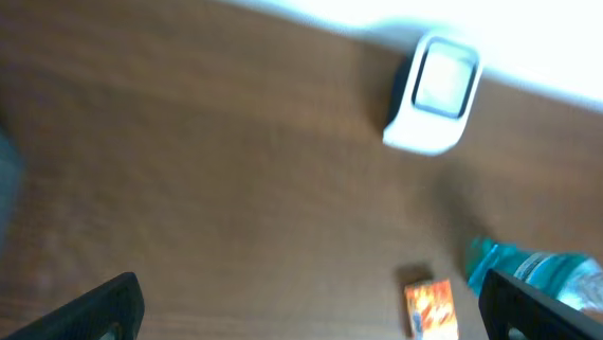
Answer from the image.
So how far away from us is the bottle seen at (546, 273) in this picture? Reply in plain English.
From the viewpoint of this photo, the bottle seen at (546, 273) is 35.1 cm away.
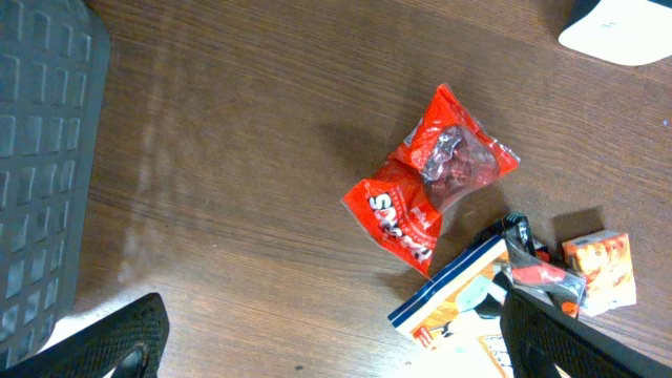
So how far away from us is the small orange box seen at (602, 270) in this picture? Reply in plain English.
From the viewpoint of this photo, the small orange box seen at (602, 270) is 32.9 cm away.
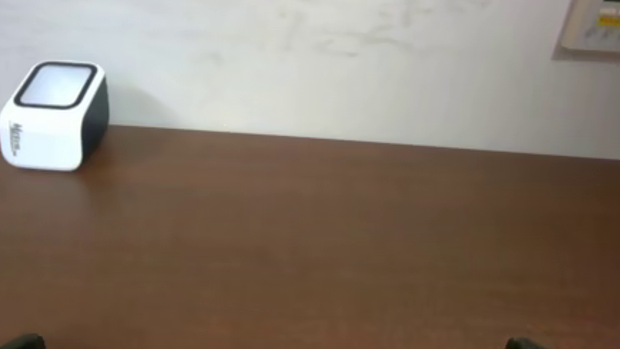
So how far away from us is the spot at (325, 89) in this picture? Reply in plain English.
From the viewpoint of this photo, the spot at (325, 89) is 61.8 cm away.
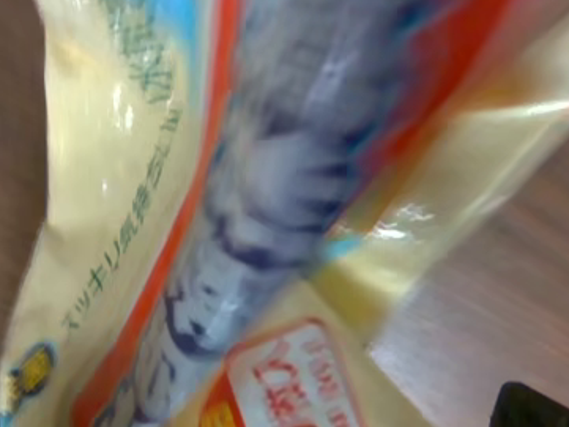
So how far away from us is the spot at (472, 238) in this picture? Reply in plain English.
From the viewpoint of this photo, the spot at (472, 238) is 15.0 cm away.
